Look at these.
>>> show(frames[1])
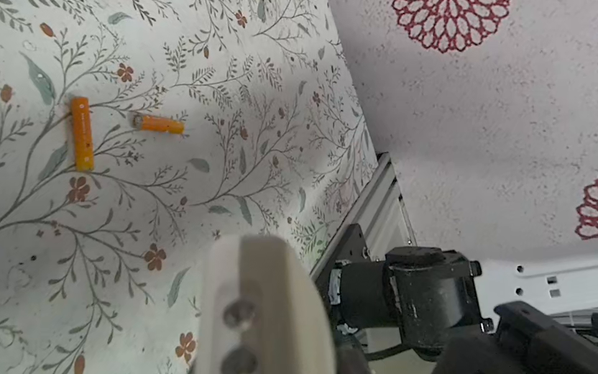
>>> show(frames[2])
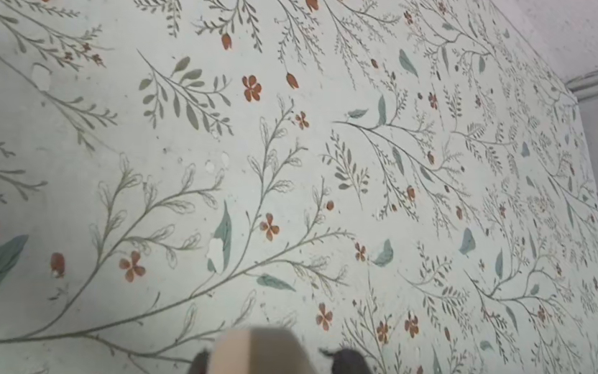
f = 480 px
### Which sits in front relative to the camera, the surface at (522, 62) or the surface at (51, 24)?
The surface at (51, 24).

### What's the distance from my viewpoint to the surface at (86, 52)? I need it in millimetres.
221 mm.

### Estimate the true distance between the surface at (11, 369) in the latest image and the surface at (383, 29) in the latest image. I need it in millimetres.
361 mm.

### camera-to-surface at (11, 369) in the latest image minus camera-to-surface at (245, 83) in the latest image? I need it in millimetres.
-107 mm.

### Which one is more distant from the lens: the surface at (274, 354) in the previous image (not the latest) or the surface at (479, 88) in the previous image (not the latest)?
The surface at (479, 88) in the previous image (not the latest).

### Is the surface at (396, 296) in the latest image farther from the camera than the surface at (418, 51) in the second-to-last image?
No.

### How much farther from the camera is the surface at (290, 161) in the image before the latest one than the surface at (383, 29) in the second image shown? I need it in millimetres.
95 mm.

